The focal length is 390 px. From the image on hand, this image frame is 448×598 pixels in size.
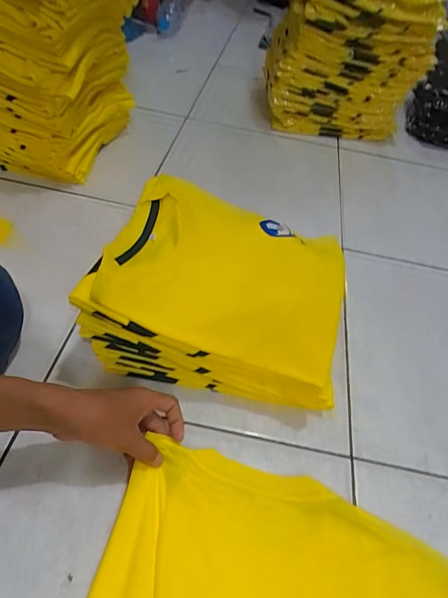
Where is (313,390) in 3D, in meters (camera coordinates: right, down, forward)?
(0.107, 0.109, 0.472)

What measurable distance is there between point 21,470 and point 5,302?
19.1 centimetres

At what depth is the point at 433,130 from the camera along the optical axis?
2.996 feet

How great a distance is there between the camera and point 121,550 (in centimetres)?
39.5

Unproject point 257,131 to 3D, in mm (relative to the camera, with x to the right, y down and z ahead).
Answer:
(84, -417, 984)

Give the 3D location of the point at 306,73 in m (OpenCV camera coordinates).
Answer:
(0.163, -0.443, 0.777)

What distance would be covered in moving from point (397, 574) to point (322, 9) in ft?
2.706

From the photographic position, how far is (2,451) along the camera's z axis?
0.444m

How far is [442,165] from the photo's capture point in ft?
2.893

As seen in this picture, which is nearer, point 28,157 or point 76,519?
point 76,519

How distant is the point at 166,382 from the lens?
20.47 inches

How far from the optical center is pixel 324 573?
0.402 metres

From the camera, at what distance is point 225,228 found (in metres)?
0.535

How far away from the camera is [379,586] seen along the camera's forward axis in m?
0.397

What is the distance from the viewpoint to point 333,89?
0.819 metres

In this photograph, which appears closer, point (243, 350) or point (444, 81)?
point (243, 350)

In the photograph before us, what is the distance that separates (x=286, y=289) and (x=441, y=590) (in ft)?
1.155

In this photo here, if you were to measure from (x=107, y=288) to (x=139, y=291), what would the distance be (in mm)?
34

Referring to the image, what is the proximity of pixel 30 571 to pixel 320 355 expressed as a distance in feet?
1.228

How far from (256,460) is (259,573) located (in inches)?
4.43

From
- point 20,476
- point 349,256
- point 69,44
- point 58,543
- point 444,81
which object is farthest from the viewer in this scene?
point 444,81

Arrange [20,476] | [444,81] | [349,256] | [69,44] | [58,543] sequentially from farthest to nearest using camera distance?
[444,81], [349,256], [69,44], [20,476], [58,543]

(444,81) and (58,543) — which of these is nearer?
(58,543)
